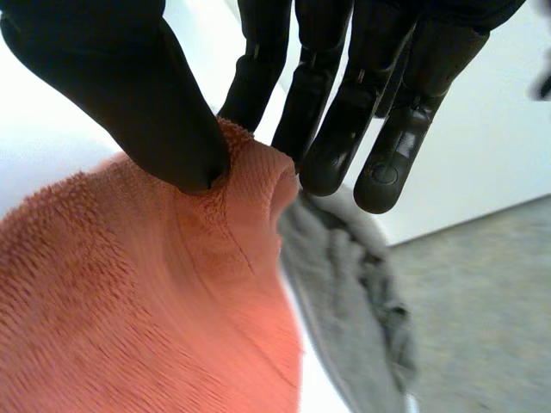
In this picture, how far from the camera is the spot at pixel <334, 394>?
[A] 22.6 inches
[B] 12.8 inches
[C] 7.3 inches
B

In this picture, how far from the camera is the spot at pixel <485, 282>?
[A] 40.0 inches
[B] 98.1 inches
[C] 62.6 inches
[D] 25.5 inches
D

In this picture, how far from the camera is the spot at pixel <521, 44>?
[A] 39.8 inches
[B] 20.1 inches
B

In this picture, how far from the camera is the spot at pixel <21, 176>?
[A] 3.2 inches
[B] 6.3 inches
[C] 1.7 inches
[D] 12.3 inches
B

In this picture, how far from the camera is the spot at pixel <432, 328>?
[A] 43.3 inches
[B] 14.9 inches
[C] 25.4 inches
C

